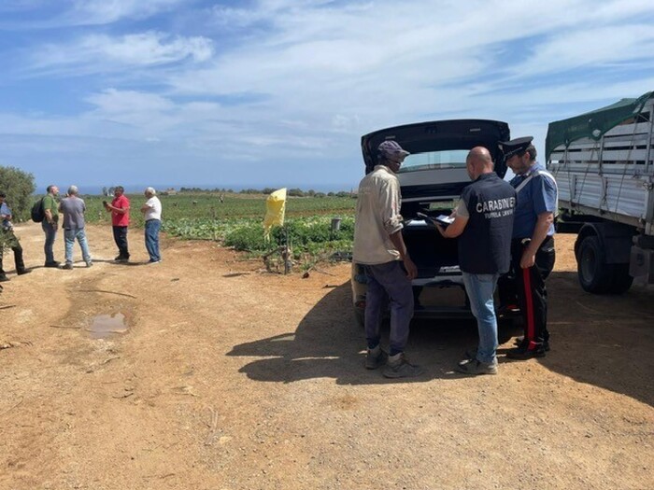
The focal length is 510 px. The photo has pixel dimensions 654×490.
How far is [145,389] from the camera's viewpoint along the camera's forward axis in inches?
180

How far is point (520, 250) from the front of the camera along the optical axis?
4.93 metres

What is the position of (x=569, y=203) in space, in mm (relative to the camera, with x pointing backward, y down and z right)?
(-8195, -657, 3873)

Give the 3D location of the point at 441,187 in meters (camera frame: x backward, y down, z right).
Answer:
(-6.73, -0.76, 1.50)

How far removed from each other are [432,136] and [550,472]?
419cm

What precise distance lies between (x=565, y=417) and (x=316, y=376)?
2.07m

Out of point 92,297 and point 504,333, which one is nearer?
point 504,333

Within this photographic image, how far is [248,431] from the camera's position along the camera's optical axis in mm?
3736

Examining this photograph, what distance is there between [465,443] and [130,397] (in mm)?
2810

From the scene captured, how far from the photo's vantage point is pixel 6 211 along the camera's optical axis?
32.5 ft

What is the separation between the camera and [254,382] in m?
4.64

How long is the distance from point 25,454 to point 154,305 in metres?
4.33

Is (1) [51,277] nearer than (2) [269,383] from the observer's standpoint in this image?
No

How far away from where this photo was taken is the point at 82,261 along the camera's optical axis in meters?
12.0

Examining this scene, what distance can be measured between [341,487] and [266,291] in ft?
18.4

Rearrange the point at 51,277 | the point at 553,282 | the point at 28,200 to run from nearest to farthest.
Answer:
the point at 553,282 → the point at 51,277 → the point at 28,200

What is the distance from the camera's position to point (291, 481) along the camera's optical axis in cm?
310

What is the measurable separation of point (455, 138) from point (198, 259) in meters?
7.70

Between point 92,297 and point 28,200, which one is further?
point 28,200

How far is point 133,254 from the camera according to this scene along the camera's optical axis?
44.1 ft

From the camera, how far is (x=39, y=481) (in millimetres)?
3180

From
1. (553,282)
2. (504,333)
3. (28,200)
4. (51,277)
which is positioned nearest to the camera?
(504,333)

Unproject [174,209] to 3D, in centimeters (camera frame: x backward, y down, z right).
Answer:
(-3672, -254, -1093)
